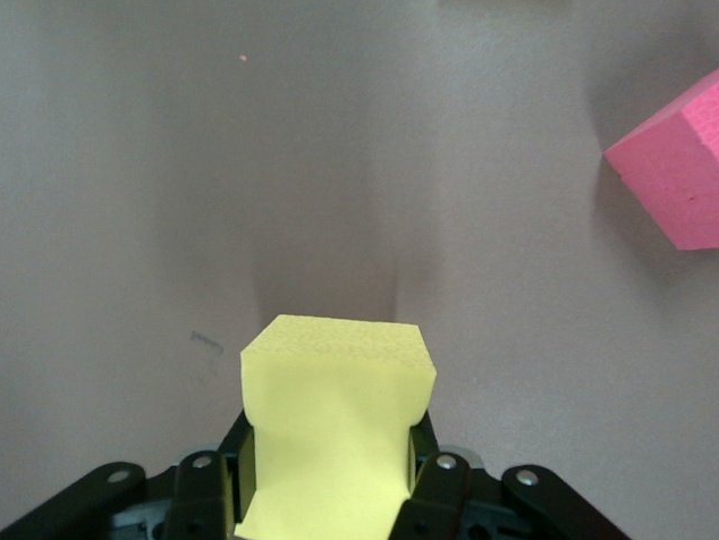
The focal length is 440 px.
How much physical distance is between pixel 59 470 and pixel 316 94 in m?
0.255

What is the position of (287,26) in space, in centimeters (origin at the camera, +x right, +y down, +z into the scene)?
(-3.7, -12.7, 22.9)

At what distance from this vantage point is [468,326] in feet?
0.727

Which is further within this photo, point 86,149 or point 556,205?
point 86,149

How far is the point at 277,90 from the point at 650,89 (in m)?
0.185

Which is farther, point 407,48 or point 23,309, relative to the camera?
point 23,309

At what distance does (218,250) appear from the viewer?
236 mm

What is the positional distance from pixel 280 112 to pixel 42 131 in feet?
0.450

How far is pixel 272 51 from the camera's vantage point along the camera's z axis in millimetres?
230

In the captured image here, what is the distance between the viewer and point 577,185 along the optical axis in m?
0.215

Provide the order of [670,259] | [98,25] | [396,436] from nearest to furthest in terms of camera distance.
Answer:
[396,436] → [670,259] → [98,25]

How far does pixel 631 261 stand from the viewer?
0.698 ft

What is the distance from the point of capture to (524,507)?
0.099 metres

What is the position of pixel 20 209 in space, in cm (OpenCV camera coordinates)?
(-19.2, -3.4, 24.9)

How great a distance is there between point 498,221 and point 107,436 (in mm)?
244

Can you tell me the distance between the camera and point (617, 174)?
213 millimetres

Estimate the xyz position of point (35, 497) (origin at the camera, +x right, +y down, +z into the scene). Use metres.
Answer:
(-0.187, 0.131, 0.252)

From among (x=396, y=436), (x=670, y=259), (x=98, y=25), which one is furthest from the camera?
(x=98, y=25)

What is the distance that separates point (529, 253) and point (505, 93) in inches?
3.16

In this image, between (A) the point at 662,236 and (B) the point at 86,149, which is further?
(B) the point at 86,149

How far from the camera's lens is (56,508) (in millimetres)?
96

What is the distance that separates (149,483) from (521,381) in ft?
0.567

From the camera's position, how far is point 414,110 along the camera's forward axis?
222 millimetres
